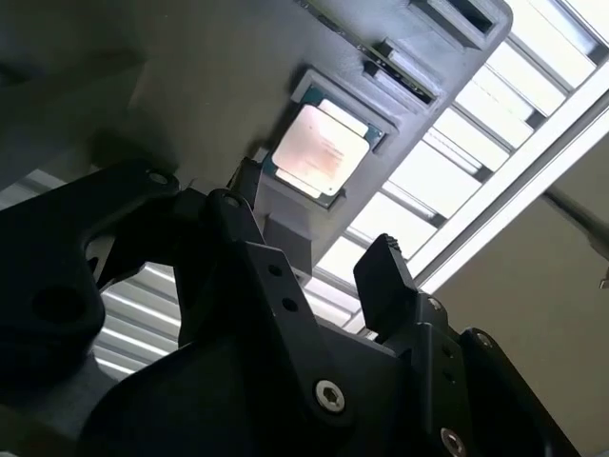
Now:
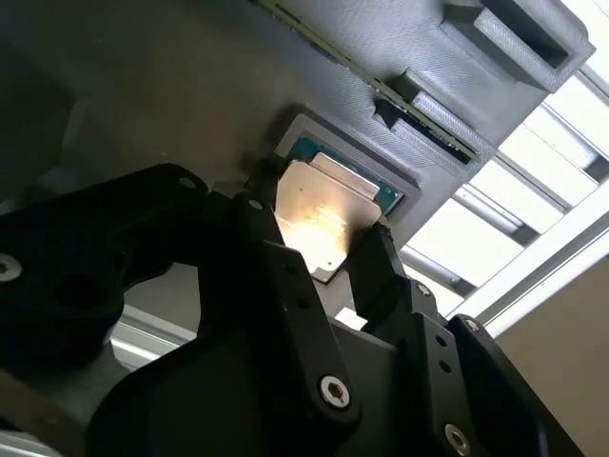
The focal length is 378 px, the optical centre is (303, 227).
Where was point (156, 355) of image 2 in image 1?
hidden
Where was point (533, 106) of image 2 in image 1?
[478, 65]
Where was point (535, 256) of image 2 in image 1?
[491, 191]
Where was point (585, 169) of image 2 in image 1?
[526, 121]
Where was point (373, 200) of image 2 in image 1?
[363, 137]
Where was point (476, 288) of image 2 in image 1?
[446, 220]
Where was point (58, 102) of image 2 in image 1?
[133, 61]
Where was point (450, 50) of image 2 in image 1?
[416, 24]
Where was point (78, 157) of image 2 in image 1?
[142, 105]
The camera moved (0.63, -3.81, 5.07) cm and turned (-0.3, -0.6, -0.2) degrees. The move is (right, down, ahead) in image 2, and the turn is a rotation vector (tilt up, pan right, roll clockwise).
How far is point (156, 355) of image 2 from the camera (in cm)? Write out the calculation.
Same point in image 1: hidden, so can't triangulate
Depth by eye: about 22.0 cm
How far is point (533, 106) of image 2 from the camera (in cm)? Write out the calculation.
Same point in image 1: (478, 65)
Lens distortion: small
Without the rotation = (478, 65) rotated by (0.3, 0.6, 0.2) degrees = (484, 62)
Parallax in x = 484 - 533 = -49 px
Pixels from centre = 484 - 303 = 181 px
Depth = (focal length * move right - pixels from centre * move ahead) / parallax = (378 * 0.63 - 181 * 5.07) / (-49) = (238.14 - 917.67) / (-49) = -679.53 / (-49) = 13.9 cm
